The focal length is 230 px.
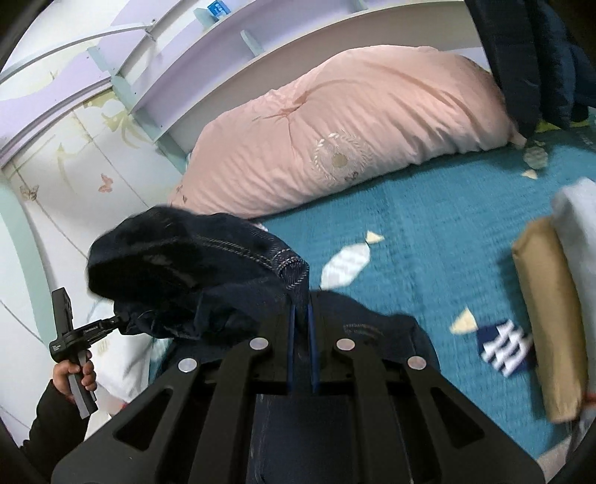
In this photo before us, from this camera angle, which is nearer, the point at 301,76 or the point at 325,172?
the point at 325,172

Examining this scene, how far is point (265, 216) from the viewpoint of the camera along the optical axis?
0.602m

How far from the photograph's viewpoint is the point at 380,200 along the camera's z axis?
0.431 metres

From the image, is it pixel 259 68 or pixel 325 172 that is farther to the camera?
pixel 259 68

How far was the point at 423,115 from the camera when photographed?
30.9cm

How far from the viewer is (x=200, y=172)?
563 mm

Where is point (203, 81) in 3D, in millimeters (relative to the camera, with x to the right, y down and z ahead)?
(-430, -734, 789)

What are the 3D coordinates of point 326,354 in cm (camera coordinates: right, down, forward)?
(1.0, 4.0, 7.4)

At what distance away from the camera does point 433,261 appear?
292 mm

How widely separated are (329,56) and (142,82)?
95.5cm

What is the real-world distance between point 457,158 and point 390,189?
0.592 feet

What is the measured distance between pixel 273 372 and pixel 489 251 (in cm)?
33.8

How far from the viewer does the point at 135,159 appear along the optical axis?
33.93 inches

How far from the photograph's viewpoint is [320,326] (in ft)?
0.293

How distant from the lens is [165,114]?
0.920 m

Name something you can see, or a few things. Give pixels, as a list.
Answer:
- jeans (194, 268)
- purple-white shelf headboard (157, 75)

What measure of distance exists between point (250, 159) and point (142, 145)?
87.2 cm

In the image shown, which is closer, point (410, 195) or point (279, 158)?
point (410, 195)
